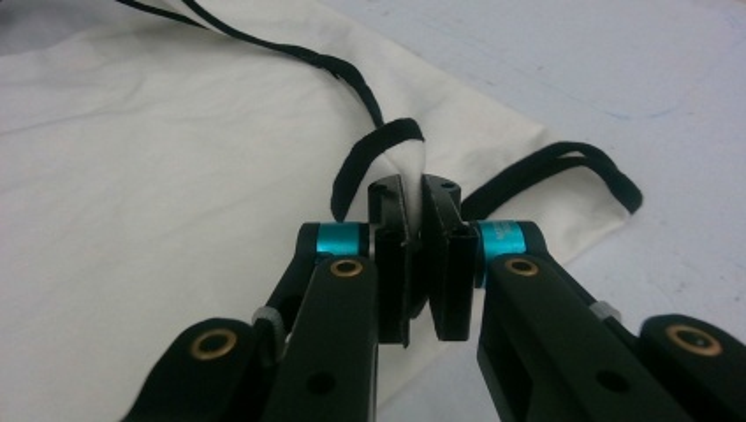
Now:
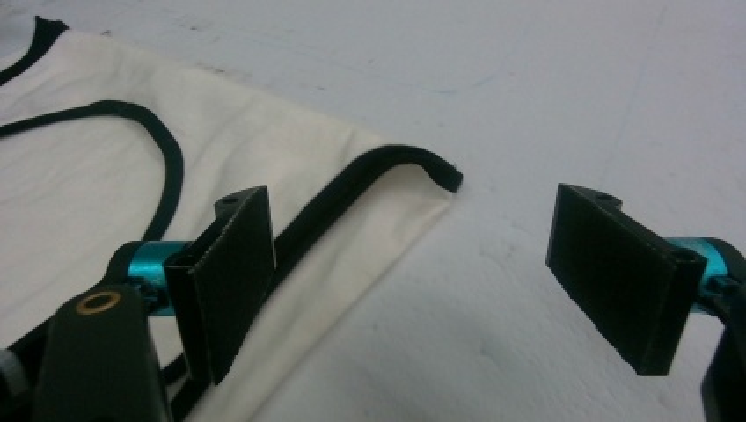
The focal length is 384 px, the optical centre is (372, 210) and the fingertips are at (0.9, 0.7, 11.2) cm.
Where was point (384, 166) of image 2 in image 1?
[566, 164]
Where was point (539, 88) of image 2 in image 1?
[720, 134]
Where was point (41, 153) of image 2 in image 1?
[233, 81]
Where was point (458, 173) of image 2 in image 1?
[639, 194]
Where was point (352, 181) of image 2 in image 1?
[536, 169]
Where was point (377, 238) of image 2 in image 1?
[550, 236]
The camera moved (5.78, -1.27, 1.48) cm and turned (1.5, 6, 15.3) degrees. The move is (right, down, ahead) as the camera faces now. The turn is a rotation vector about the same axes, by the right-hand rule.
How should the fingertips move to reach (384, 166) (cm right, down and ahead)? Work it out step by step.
In image 1: (566, 164)
Lens distortion: small
With the camera's turn undone = (566, 164) rotated by (-1.5, -6, -15.3) degrees = (501, 134)
Shift in x = 501 - 384 = 117 px
Pixels from centre = 501 - 372 = 129 px
Depth = (focal length * move right - pixels from centre * move ahead) / shift = (384 * 5.78 - 129 * 1.48) / 117 = (2219.52 - 190.92) / 117 = 2028.6 / 117 = 17.3 cm
Right of the camera = (x - centre x) * depth / focal length = (384 - 372) * 17.3 / 384 = 0.5 cm
Down from the camera = (y - centre y) * depth / focal length = (166 - 210) * 17.3 / 384 = -2.0 cm
Offset = (right, down, depth) - fingertips = (0.5, -2.0, 17.3) - (0.9, 0.7, 11.2) = (-0.4, -2.7, 6.1) cm
Between the fingers? no
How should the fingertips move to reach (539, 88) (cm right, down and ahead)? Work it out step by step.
In image 1: (720, 134)
Lens distortion: small
With the camera's turn undone = (720, 134) rotated by (-1.5, -6, -15.3) degrees = (624, 74)
Shift in x = 624 - 539 = 85 px
Pixels from centre = 624 - 372 = 252 px
Depth = (focal length * move right - pixels from centre * move ahead) / shift = (384 * 5.78 - 252 * 1.48) / 85 = (2219.52 - 372.96) / 85 = 1846.56 / 85 = 21.7 cm
Right of the camera = (x - centre x) * depth / focal length = (539 - 372) * 21.7 / 384 = 9.4 cm
Down from the camera = (y - centre y) * depth / focal length = (88 - 210) * 21.7 / 384 = -6.9 cm
Offset = (right, down, depth) - fingertips = (9.4, -6.9, 21.7) - (0.9, 0.7, 11.2) = (8.5, -7.6, 10.5) cm
Between the fingers? no
